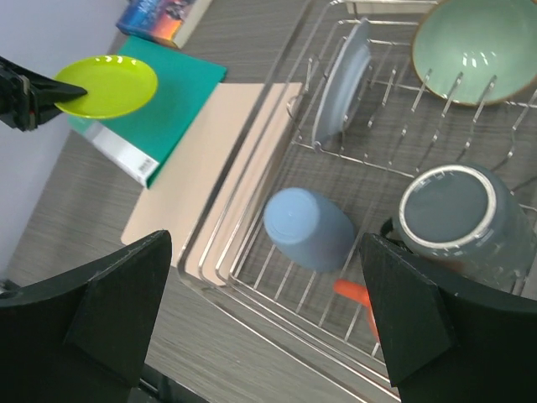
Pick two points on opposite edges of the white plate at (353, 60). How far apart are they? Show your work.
Real span ≈ 12.7 cm
Edge pixels: (319, 143), (368, 22)
Apparent span = sqrt((368 - 319)^2 + (143 - 22)^2) = 131 px
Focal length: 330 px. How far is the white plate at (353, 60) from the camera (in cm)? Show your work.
Depth = focal length * real span / apparent span = 330 * 12.7 / 131 = 32.0 cm
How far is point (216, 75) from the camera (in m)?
0.567
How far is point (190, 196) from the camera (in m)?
0.503
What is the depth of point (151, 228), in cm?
51.9
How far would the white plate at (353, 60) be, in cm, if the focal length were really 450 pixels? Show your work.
Depth = focal length * real span / apparent span = 450 * 12.7 / 131 = 43.6 cm
